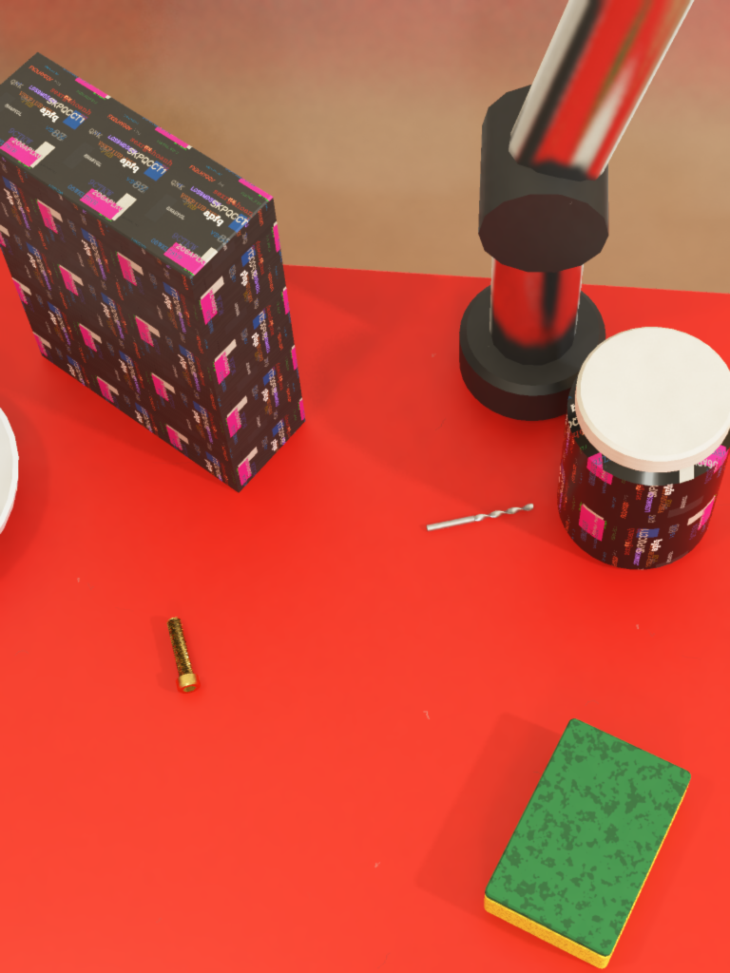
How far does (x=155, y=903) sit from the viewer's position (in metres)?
0.838

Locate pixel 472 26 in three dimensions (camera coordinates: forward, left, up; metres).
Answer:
(0.983, -0.063, 0.267)

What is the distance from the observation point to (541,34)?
983mm

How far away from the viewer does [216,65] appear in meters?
1.036

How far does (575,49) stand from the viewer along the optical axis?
734 mm

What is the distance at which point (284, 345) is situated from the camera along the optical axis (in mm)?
890

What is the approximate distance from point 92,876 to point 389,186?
50.3 centimetres

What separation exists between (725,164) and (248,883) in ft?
1.766

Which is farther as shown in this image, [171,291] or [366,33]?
[366,33]

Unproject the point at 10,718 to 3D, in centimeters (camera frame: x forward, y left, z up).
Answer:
(88.9, 18.6, -12.2)

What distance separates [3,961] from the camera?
827mm

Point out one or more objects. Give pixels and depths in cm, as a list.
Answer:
- sponge (586, 842): 81.2 cm
- jar (644, 448): 81.3 cm

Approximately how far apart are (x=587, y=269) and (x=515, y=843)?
49.1 centimetres

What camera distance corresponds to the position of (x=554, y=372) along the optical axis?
936 mm

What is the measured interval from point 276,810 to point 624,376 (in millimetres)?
279

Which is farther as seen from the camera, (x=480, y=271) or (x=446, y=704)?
(x=480, y=271)

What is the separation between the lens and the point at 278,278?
0.841m

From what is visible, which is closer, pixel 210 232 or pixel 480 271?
pixel 210 232
